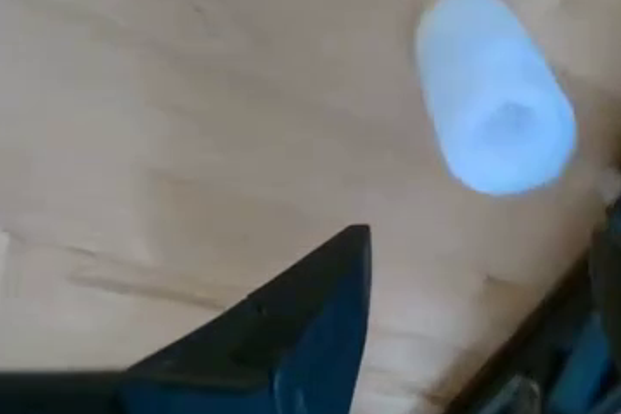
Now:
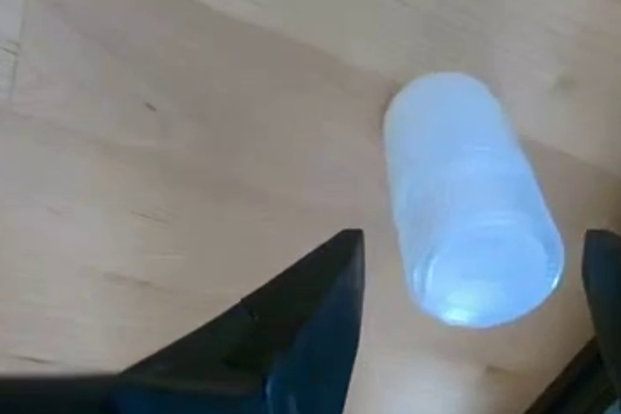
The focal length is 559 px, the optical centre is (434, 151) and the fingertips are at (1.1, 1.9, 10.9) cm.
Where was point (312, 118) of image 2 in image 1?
[348, 31]
